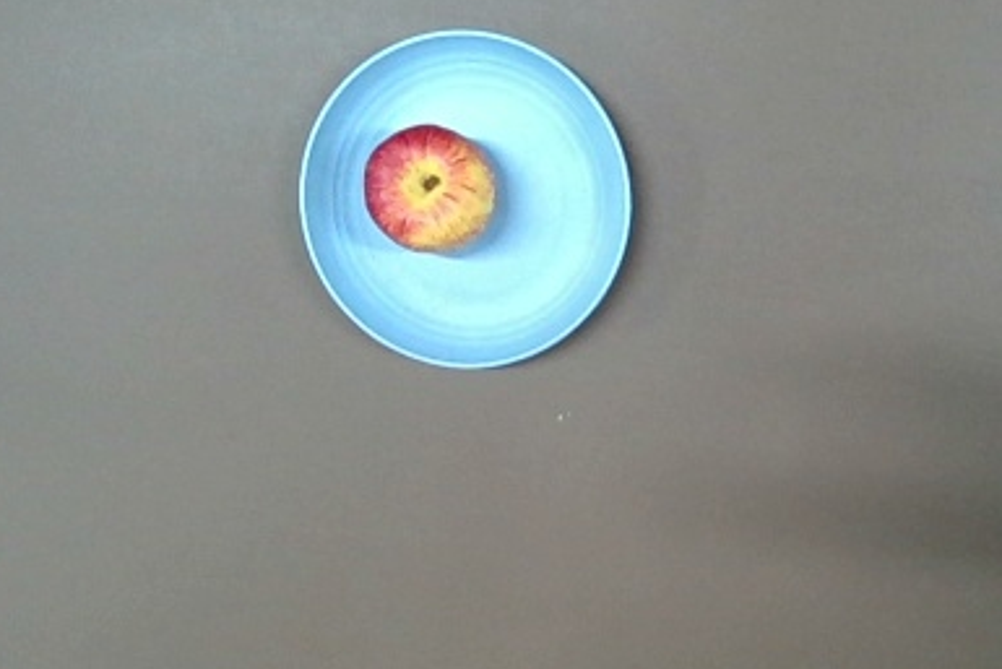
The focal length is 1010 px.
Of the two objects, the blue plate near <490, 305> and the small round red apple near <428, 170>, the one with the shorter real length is the small round red apple.
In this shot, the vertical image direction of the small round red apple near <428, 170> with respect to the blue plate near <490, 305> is up.
